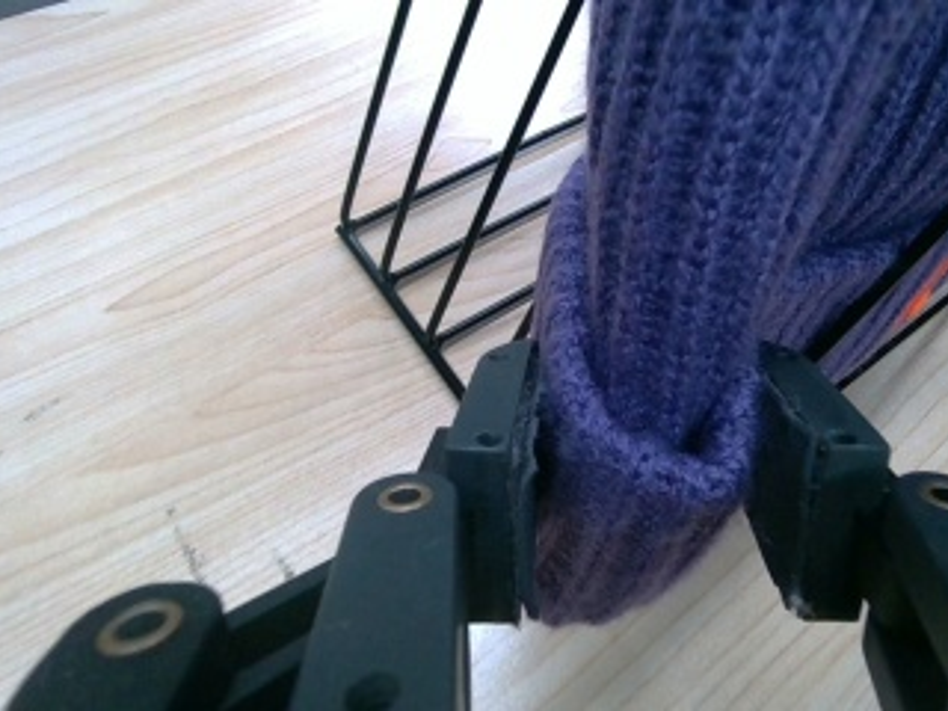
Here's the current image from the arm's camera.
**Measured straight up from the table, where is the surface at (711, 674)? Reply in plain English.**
Measured up from the table, the surface at (711, 674) is at 0.00 m.

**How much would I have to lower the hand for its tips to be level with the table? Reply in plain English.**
The fingertips are 0.10 m off the table.

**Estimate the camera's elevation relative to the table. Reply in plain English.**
The lens's height over the table is 0.20 m.

